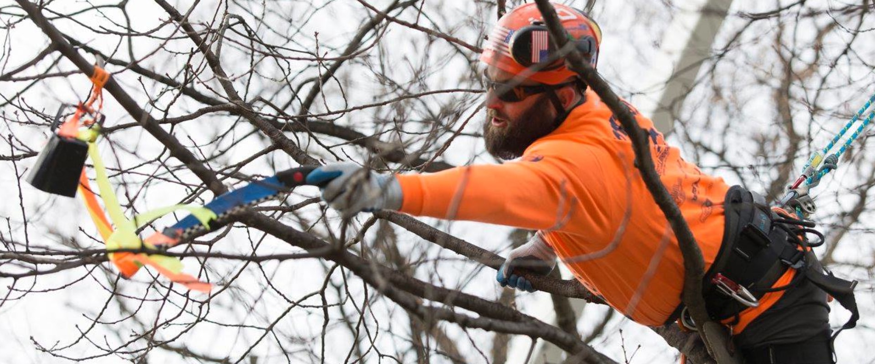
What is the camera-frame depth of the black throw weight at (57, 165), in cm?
456.2
